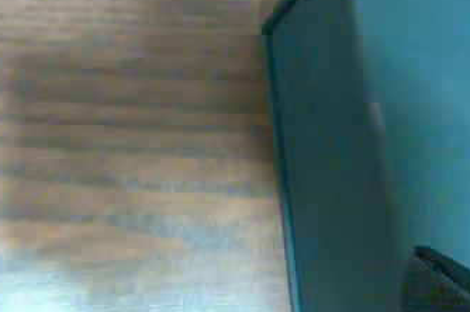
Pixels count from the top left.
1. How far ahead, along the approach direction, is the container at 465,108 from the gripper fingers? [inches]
1.2 in.
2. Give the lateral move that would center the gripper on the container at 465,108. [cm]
Right 7.0 cm.
